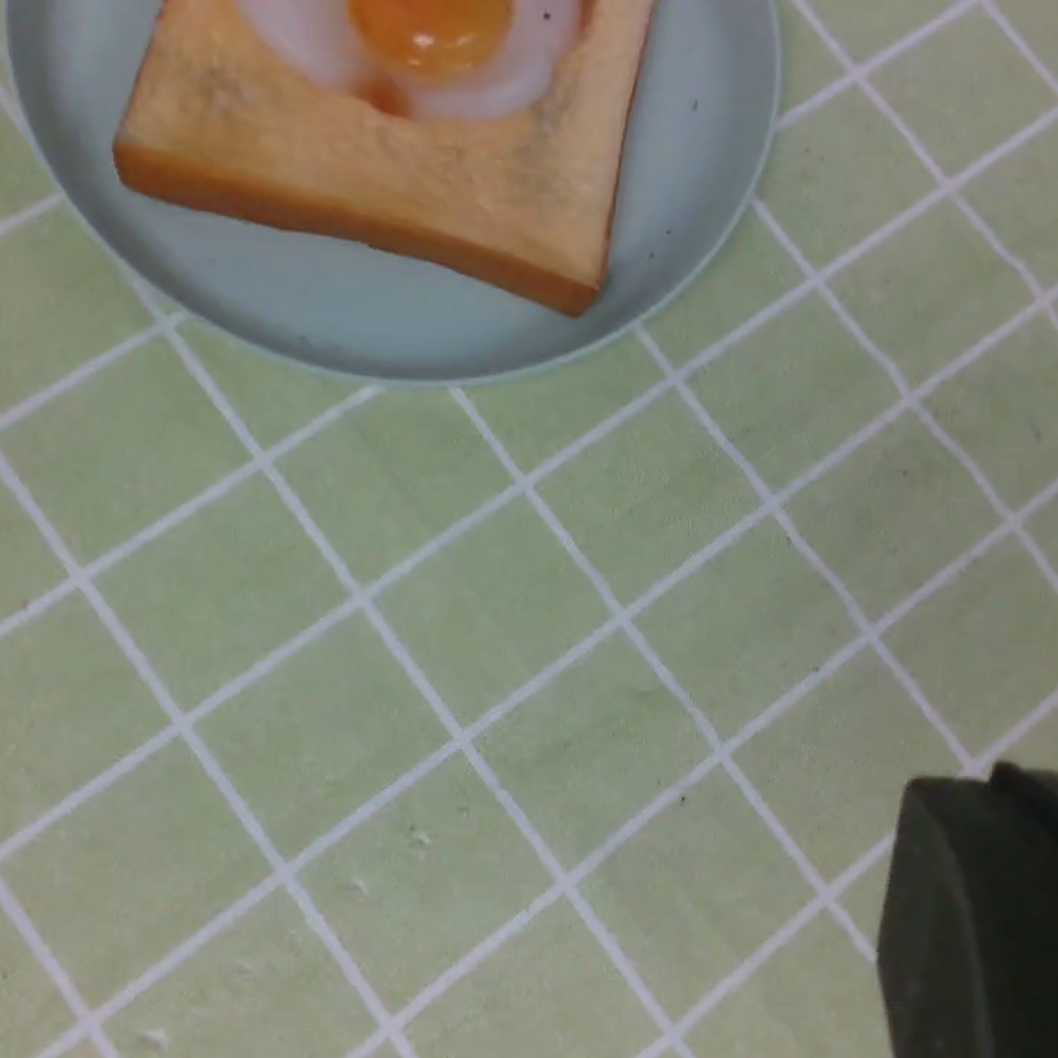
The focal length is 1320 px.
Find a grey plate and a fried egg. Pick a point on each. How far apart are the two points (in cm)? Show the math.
Grey plate: at (368, 313), depth: about 32.7 cm
Fried egg: at (466, 53), depth: about 31.3 cm
Difference in the image plane: about 6.3 cm
Depth difference = 32.7 - 31.3 = 1.4 cm
Total distance = sqrt(difference in the image plane^2 + depth difference^2) = sqrt(6.3^2 + 1.4^2) = 6.5 cm
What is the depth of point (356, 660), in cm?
30.7
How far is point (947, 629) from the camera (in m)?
0.33
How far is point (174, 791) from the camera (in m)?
0.29
